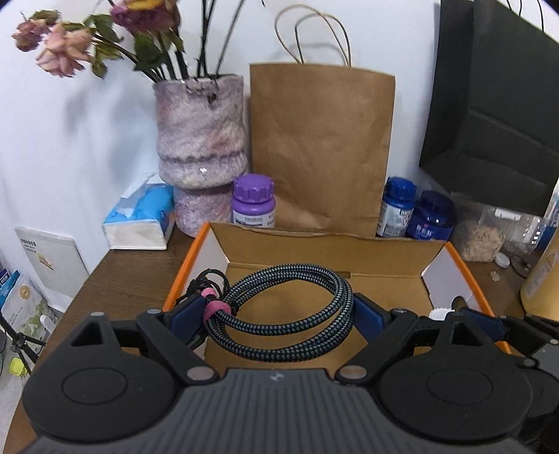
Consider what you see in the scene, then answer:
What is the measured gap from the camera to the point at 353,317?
0.13 m

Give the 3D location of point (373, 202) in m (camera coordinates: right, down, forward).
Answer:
(0.145, -0.046, 0.375)

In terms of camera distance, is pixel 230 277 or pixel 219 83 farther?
pixel 230 277

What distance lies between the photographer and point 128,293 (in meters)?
0.29

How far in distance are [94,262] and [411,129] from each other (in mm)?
869

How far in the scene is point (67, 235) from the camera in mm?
598

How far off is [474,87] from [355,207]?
256mm

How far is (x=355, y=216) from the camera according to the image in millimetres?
382

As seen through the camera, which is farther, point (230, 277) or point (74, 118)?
point (74, 118)

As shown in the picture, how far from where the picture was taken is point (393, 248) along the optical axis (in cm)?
31.8

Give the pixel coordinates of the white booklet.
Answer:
(52, 260)

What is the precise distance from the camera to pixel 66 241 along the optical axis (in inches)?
23.71

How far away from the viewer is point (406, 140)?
1.263 feet

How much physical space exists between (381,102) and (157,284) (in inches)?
15.10

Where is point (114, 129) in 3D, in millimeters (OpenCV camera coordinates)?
(-327, -206, 416)

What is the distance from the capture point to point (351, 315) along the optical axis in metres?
0.13

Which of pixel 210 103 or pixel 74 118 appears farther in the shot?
pixel 74 118

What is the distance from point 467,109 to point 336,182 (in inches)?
8.59
